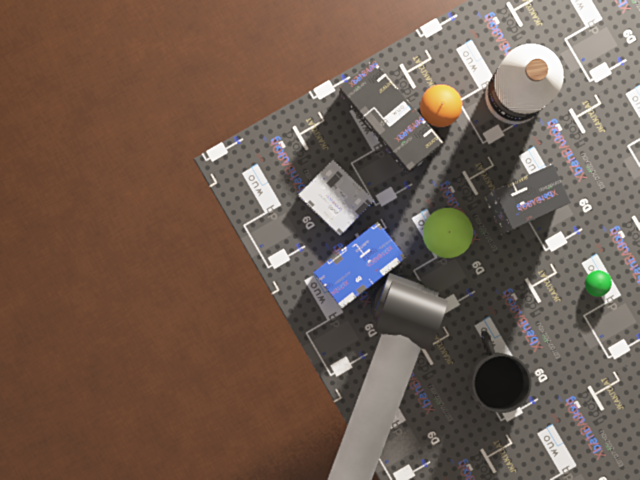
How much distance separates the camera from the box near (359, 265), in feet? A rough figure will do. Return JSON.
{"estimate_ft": 9}
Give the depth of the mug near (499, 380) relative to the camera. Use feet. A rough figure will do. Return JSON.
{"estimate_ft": 10}
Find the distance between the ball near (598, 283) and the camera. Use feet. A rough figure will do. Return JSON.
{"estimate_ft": 9}
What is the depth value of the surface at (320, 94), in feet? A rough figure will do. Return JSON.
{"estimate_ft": 10}
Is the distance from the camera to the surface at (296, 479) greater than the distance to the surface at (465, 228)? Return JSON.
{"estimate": true}
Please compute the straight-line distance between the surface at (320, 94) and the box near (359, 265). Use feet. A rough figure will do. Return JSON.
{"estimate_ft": 1}
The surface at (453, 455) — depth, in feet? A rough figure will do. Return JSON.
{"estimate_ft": 10}
